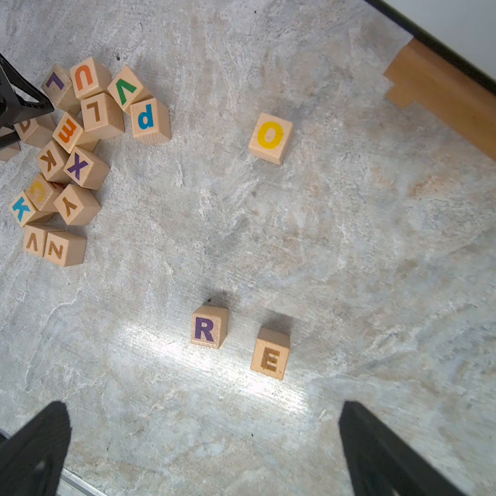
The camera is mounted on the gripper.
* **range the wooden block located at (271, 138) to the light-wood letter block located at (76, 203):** 208 millimetres
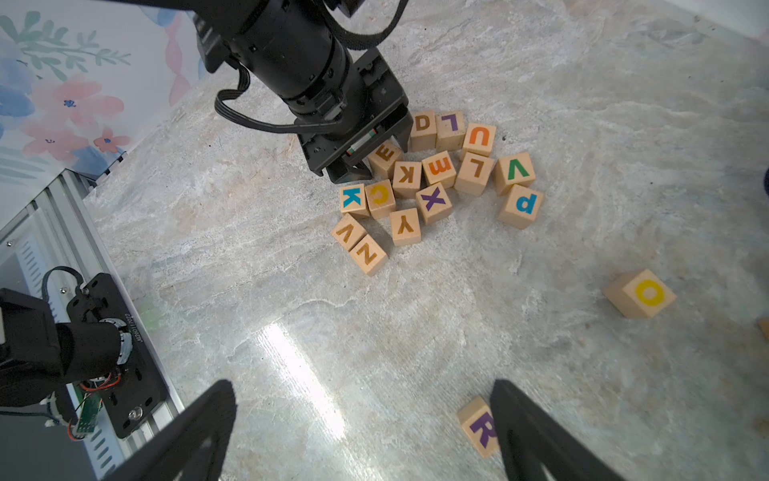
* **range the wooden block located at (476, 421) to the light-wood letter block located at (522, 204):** 193 millimetres
